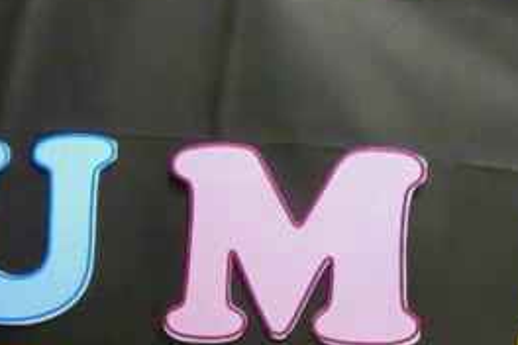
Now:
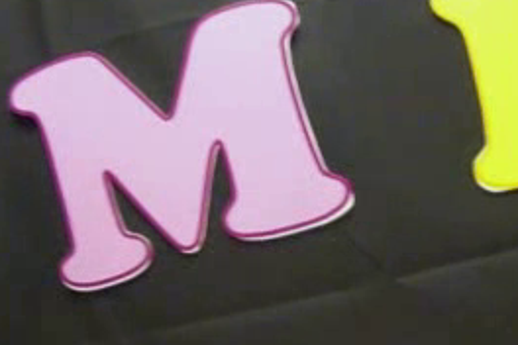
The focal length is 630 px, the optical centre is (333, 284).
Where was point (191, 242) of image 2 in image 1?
[281, 330]
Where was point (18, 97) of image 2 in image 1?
[180, 162]
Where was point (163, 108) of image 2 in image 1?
[296, 217]
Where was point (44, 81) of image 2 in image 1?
[205, 157]
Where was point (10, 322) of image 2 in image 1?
[102, 342]
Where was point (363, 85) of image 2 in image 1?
[460, 244]
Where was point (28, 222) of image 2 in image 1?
[151, 267]
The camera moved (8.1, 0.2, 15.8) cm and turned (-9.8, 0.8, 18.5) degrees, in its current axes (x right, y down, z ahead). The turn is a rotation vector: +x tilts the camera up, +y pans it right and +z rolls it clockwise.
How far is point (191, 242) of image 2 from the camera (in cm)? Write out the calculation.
In image 1: (281, 330)
Lens distortion: too large to triangulate
Estimated depth ≈ 72.1 cm
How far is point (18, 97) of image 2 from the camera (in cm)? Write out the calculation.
In image 1: (180, 162)
Lens distortion: too large to triangulate
Estimated depth ≈ 67.1 cm
